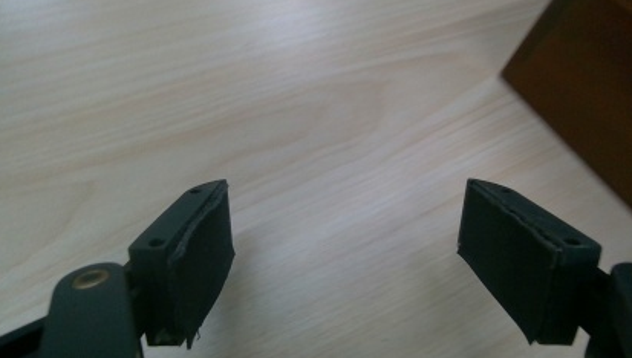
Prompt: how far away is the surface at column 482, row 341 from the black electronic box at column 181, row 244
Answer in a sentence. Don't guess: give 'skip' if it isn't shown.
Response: skip

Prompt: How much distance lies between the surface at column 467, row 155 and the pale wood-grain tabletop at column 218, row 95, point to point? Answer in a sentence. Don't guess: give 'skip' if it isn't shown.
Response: The surface at column 467, row 155 and the pale wood-grain tabletop at column 218, row 95 are 11.4 cm apart.

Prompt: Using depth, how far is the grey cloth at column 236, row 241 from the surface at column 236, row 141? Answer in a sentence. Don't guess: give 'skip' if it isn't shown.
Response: skip

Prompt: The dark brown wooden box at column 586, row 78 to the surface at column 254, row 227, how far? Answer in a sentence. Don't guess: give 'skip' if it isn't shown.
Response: Between the dark brown wooden box at column 586, row 78 and the surface at column 254, row 227, the distance is 14.1 cm.

